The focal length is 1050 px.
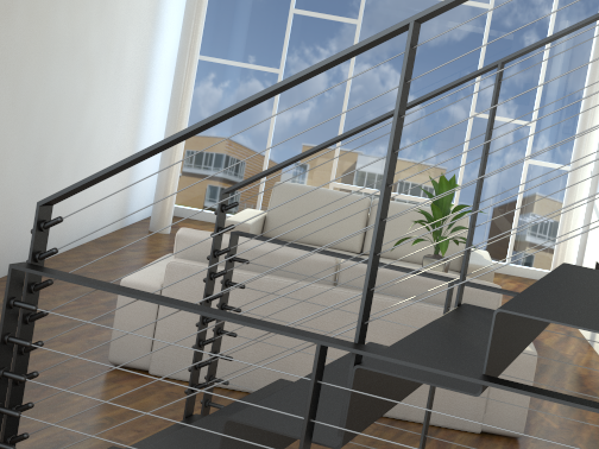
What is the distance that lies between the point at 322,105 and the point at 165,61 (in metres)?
1.31

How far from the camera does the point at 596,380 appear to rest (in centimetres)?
515

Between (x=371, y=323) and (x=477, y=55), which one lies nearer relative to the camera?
(x=371, y=323)

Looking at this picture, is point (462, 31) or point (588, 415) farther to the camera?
point (462, 31)

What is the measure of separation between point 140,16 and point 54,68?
5.08ft

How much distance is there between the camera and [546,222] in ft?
27.3

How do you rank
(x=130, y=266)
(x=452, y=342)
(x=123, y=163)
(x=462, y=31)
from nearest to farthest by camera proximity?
(x=123, y=163) < (x=452, y=342) < (x=130, y=266) < (x=462, y=31)

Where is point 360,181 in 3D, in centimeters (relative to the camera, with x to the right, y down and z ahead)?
(49, -35, 843)

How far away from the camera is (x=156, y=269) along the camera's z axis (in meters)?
4.36

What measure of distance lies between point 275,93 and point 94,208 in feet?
15.8

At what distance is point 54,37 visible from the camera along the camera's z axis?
543cm

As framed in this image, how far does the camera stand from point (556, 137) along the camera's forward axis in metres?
8.24

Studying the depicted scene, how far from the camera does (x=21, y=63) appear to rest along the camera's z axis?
507 cm

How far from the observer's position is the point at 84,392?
3.77 m

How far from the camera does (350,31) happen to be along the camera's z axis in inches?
327

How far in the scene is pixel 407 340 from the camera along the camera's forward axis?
2.30 metres

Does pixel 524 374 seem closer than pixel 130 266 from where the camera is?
Yes

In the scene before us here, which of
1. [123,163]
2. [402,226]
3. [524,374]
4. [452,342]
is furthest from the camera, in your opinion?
[402,226]

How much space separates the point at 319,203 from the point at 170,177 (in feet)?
4.36

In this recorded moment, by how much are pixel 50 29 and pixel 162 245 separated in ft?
6.79

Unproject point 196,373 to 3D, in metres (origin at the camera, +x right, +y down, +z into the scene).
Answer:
(-0.30, 0.44, 3.16)

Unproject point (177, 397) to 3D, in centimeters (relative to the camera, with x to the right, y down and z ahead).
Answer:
(-43, 62, 388)

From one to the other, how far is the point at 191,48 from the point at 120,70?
80 centimetres
